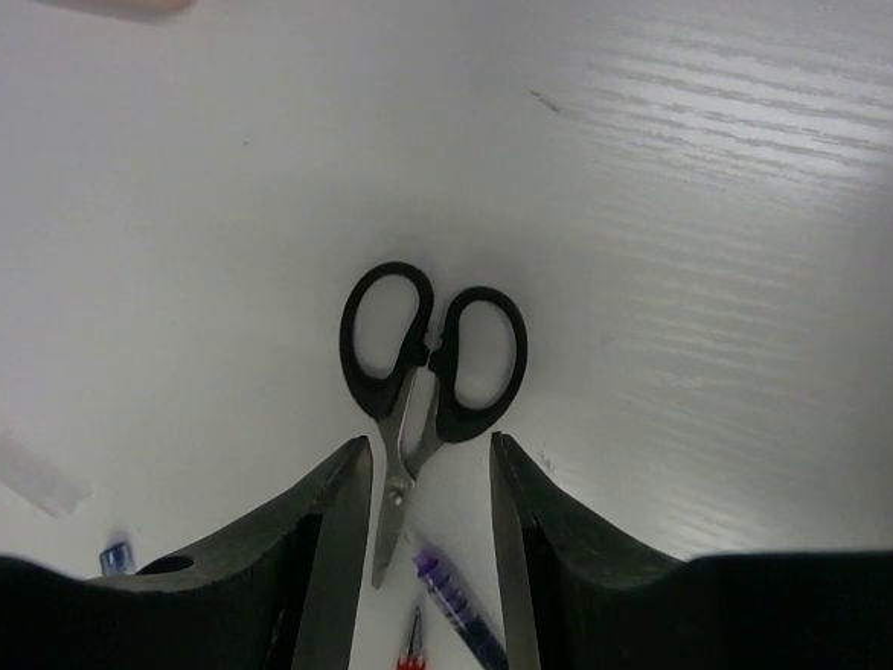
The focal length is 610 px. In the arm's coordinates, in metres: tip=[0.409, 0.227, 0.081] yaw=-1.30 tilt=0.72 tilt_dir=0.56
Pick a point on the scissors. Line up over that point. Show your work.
Scissors: at (453, 422)
Going straight down, the gripper lands at: (467, 406)
Gap right in the image ≈ -0.004 m
Gap up in the image ≈ -0.005 m
Image right, in the arm's axes = (cos(yaw), sin(yaw)) = (cos(-1.30), sin(-1.30)) = (0.267, -0.964)
Image up, in the arm's axes = (-sin(yaw), cos(yaw)) = (0.964, 0.267)
Move = gap right × image right + gap up × image up = -0.004 × (0.267, -0.964) + (-0.005) × (0.964, 0.267) = (-0.006, 0.003) m
New position = tip + move = (0.409, 0.227) + (-0.006, 0.003) = (0.403, 0.230) m
Distance to move = √((-0.006)² + 0.003²) = 0.007 m
Lined up before the move (within 0.02 m)? 0.007 < 0.02, so yes
